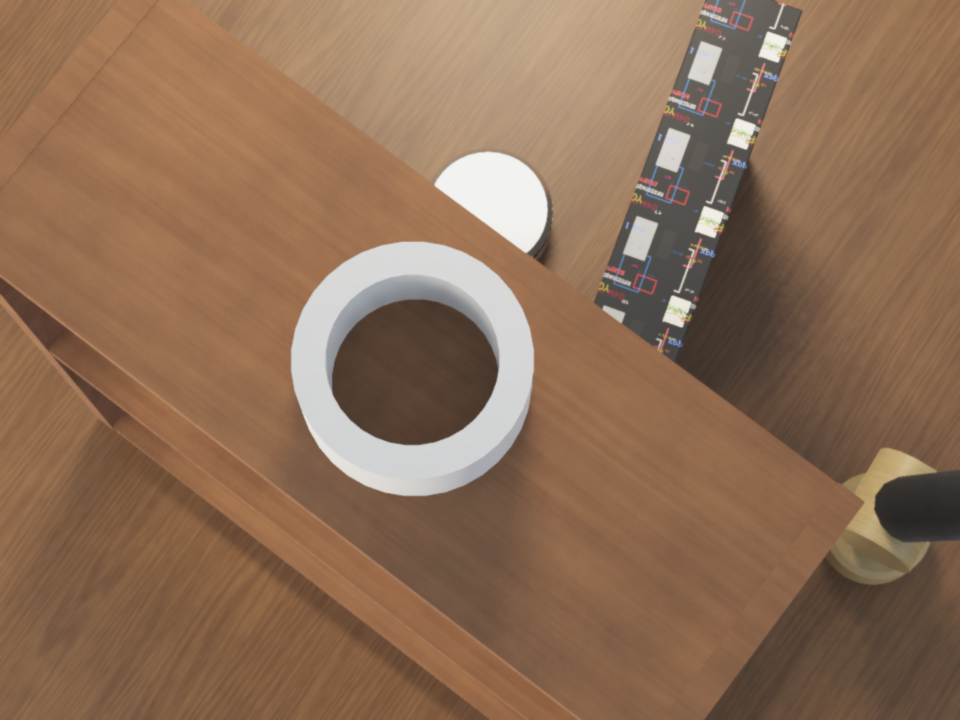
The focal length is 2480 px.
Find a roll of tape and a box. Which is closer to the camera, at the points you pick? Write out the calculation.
Roll of tape: at (386, 286), depth ≈ 109.9 cm
Box: at (695, 168), depth ≈ 136.4 cm
Compare the depths: 109.9 < 136.4
Closer to the camera: roll of tape
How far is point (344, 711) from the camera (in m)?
1.590
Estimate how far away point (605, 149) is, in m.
1.666
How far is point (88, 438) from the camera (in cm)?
162.7
